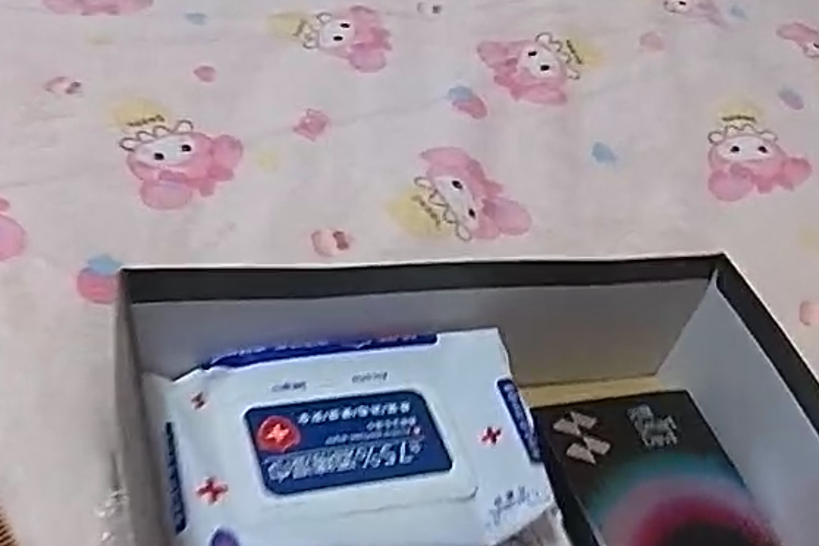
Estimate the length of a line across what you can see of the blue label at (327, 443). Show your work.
Real size ≈ 7.3 cm
Endpoints: (254, 454), (436, 427)
Size in the image = √((436 - 254)² + (454 - 427)²) = 184 px
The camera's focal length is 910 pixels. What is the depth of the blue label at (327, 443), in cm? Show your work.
Depth = focal length · real size / size in the image = 910 · 7.3 / 184 = 36.1 cm
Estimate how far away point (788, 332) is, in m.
0.487
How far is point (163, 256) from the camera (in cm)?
48.6
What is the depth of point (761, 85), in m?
0.623
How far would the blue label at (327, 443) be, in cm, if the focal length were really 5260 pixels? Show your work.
Depth = focal length · real size / size in the image = 5260 · 7.3 / 184 = 208.7 cm
